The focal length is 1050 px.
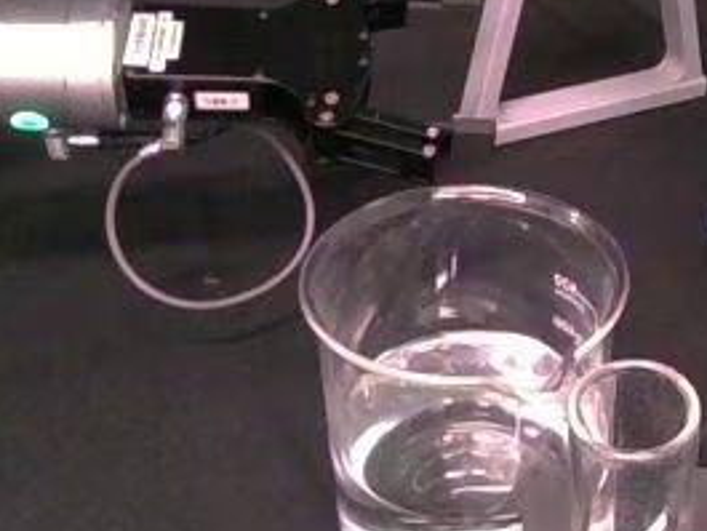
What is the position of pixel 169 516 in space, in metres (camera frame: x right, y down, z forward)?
(-0.064, 0.089, 0.404)

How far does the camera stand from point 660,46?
70.5 cm

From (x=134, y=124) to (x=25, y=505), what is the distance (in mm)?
151

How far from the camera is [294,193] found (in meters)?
0.563

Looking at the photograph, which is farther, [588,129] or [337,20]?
[588,129]

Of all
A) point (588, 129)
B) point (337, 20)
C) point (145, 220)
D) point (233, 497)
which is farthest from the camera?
point (588, 129)

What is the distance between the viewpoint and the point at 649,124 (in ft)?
2.016

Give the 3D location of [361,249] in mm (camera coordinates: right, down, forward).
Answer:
(3, -5, 334)

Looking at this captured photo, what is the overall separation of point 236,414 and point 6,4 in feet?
0.598

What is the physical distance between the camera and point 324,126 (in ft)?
1.374

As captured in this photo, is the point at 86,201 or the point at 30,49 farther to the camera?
the point at 86,201

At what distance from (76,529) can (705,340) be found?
26.9 cm

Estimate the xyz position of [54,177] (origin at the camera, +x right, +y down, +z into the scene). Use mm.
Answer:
(-156, -49, 595)

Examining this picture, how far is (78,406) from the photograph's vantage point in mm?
454

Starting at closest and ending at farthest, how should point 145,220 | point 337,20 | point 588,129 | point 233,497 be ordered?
point 233,497 → point 337,20 → point 145,220 → point 588,129

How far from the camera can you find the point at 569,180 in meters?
0.575

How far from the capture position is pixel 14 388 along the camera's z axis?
0.466 m

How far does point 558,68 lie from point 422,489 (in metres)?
0.438

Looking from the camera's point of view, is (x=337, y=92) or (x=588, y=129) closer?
(x=337, y=92)

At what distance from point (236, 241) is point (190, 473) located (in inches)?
5.77

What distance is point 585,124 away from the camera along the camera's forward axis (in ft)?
2.025

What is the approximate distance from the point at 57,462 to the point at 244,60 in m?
0.170

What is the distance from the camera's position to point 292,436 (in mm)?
429
